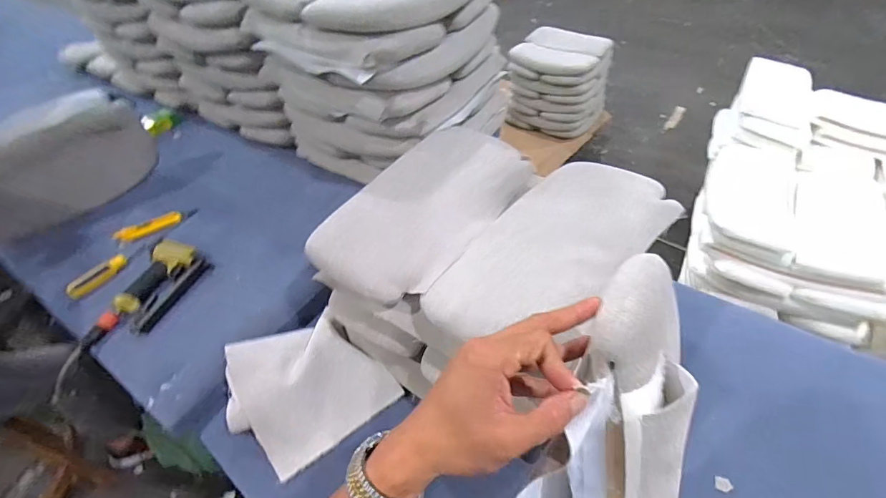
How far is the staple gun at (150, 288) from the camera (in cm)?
83.3
